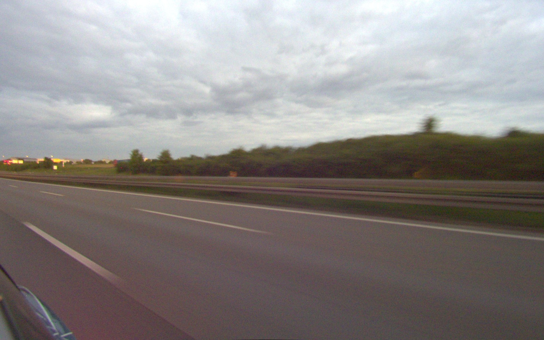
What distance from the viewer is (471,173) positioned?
33824mm

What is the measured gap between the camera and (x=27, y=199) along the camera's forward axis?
53.7 feet

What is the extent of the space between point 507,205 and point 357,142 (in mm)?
39475

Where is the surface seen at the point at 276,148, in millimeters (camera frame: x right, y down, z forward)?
(1788, -4277, 59099)

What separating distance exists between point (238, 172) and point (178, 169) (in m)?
20.5

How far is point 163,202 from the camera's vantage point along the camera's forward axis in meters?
14.4

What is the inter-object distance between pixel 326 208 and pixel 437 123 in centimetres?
3886

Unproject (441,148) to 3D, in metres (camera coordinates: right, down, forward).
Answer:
(22.48, -2.54, 36.52)

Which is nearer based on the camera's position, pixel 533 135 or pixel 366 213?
pixel 366 213

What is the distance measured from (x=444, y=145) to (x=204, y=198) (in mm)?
30739

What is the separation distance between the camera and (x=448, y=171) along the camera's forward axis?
35.8m

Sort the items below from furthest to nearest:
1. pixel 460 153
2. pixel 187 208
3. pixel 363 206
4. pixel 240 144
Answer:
pixel 240 144, pixel 460 153, pixel 187 208, pixel 363 206

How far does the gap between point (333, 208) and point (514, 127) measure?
4053cm

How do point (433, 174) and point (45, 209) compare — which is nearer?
point (45, 209)

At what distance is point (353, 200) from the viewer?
1155 cm

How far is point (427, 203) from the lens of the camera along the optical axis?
8.66 meters

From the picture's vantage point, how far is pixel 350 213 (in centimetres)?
992

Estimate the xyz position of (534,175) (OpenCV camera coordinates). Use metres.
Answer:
(28.30, 0.68, 30.04)

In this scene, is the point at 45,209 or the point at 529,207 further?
the point at 45,209

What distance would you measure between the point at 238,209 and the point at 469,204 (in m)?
7.68

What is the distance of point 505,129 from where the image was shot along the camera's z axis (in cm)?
3835

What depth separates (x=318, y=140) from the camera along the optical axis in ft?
179

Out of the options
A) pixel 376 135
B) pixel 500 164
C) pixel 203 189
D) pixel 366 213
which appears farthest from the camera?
pixel 376 135
